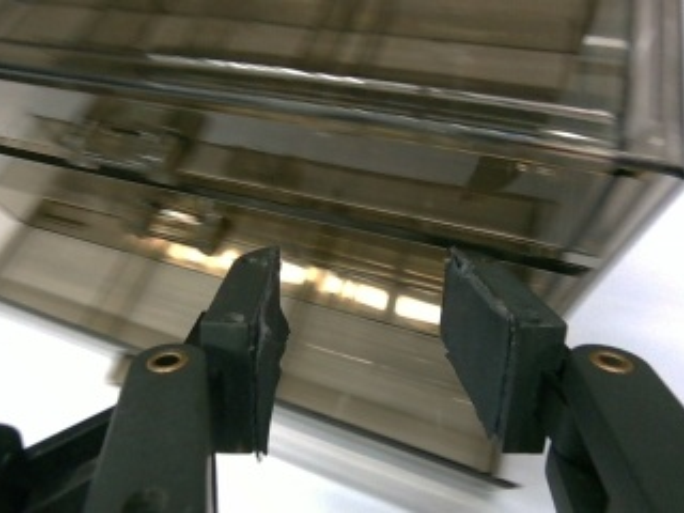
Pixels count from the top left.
What's the depth of pixel (x=120, y=321) in this frame in inches?

~7.4 inches.

How far into the scene is the drawer box at (x=300, y=129), counting from the camera in inches?

~3.7 inches.

What's the distance between pixel (x=204, y=219) and the drawer box at (x=300, y=129) in inches?

~2.1 inches.

